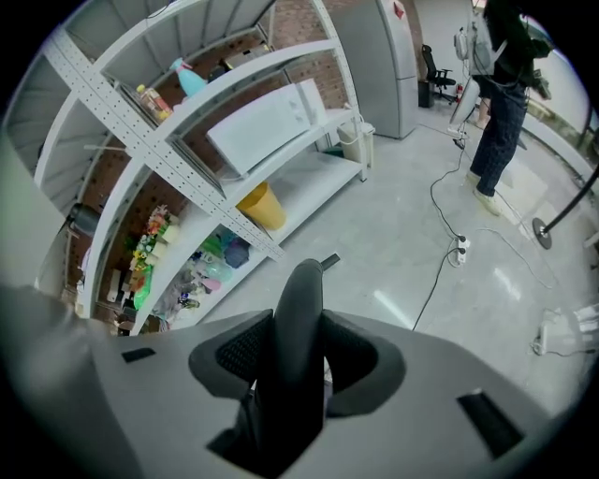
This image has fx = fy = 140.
The camera sees the point at (x=328, y=140) at a depth of 50 inches.
Measured in 3D, the distance from the point at (x=329, y=171) to the hose handle near (x=301, y=290) is 47 inches.
As far as I can tell, the hose handle near (x=301, y=290) is 4 inches from the camera.
The 3D distance between the point at (x=357, y=128) and the point at (x=207, y=301) comes to 66 inches.
The point at (x=343, y=226) and the point at (x=357, y=188) are 16 inches apart.
The distance between the lens and the point at (x=343, y=226) is 39 inches.
In camera coordinates, the point at (x=329, y=171) has a depth of 43 inches.
